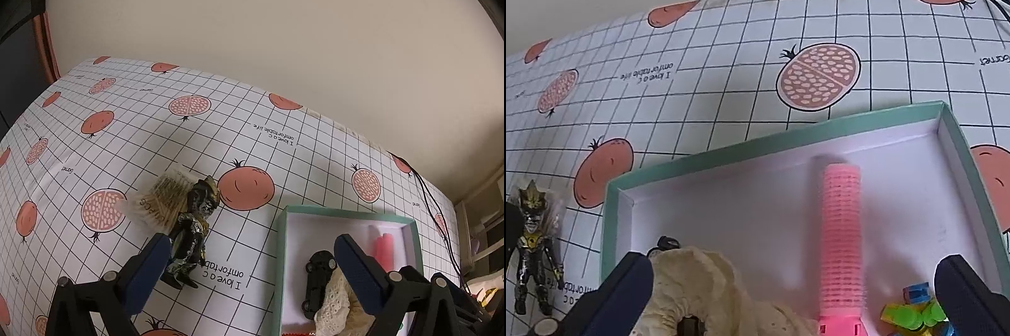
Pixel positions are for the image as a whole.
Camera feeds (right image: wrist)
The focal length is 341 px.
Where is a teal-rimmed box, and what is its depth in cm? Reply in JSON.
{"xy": [978, 186], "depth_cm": 16.3}
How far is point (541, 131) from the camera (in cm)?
31.8
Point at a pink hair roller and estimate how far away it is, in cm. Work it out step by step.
Position in the image: (842, 253)
Endpoints: (819, 265), (863, 263)
Size in the image = √((863 - 819)² + (265 - 263)²) = 44 px
Actual size ≈ 2.2 cm
Depth = focal length × actual size / size in the image = 341 × 2.2 / 44 = 17.1 cm
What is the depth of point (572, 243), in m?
0.23
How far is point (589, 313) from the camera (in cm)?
6.8
